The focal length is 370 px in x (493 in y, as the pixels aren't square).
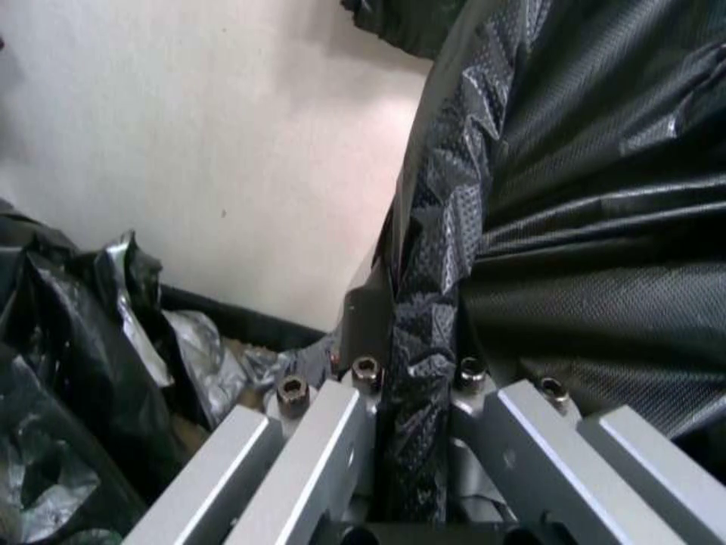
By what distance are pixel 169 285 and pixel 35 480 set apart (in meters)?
0.279

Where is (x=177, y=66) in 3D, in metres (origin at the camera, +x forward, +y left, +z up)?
(0.345, 0.177, 0.147)

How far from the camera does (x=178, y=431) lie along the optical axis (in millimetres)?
405

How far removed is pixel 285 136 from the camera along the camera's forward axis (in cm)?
38.9

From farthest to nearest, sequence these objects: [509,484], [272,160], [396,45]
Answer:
[272,160] → [396,45] → [509,484]

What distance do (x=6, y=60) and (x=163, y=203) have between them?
15.8 cm

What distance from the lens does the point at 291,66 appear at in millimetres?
352

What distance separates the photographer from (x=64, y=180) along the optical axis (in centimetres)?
40.4

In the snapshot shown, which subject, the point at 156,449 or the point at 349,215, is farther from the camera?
the point at 349,215

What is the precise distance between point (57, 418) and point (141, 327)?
12.0 cm

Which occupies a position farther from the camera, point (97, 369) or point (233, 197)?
point (233, 197)

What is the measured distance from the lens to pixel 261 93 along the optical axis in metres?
0.364

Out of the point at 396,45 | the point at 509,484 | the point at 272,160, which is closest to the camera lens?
the point at 509,484

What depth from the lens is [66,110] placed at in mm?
362

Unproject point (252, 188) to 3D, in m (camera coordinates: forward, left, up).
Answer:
(0.421, 0.129, 0.073)

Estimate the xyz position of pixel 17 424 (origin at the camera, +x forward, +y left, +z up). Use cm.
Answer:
(23.1, 22.0, -7.1)

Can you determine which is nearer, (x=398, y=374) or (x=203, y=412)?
(x=398, y=374)

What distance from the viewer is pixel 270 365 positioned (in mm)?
547

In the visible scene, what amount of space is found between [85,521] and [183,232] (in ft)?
0.848

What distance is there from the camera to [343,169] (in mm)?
414

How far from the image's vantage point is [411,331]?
103mm

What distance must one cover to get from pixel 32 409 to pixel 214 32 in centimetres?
26.1

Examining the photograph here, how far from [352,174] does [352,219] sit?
49 mm
